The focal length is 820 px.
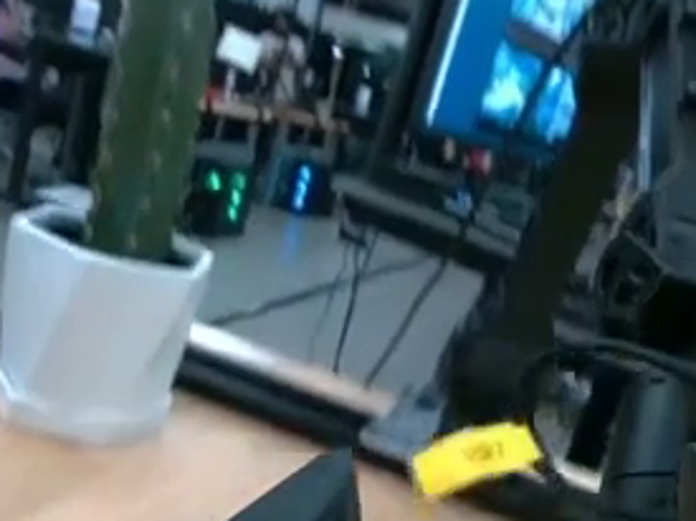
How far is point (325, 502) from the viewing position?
0.284 feet

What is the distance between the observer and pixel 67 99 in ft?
15.407

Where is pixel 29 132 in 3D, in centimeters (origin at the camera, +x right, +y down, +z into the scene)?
(-162.0, -64.5, 447.8)

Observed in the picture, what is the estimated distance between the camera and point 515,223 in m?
1.274

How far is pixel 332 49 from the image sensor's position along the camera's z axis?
18.296ft

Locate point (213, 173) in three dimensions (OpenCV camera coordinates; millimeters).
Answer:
(-823, -537, 5344)

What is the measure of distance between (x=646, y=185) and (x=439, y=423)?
17.77 inches

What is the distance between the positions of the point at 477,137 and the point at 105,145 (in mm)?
860

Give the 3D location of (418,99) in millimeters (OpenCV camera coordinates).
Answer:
(116, -251, 1314)

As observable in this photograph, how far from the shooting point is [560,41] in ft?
4.649

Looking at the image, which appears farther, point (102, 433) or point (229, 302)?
point (229, 302)

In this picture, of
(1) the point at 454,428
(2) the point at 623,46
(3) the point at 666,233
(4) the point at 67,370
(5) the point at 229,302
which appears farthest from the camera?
(5) the point at 229,302

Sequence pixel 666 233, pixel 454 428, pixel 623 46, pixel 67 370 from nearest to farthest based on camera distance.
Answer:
pixel 666 233
pixel 623 46
pixel 67 370
pixel 454 428

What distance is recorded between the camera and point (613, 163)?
55.0cm

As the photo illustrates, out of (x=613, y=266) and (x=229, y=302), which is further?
(x=229, y=302)

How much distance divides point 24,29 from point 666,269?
4366mm

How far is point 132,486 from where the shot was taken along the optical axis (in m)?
0.556

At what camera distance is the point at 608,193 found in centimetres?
56.5

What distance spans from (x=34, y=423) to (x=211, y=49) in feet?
0.967

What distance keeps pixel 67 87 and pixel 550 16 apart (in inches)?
144.02

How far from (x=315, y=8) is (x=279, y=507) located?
222.83 inches

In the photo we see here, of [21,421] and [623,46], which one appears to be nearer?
[623,46]

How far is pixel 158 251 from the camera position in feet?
2.039
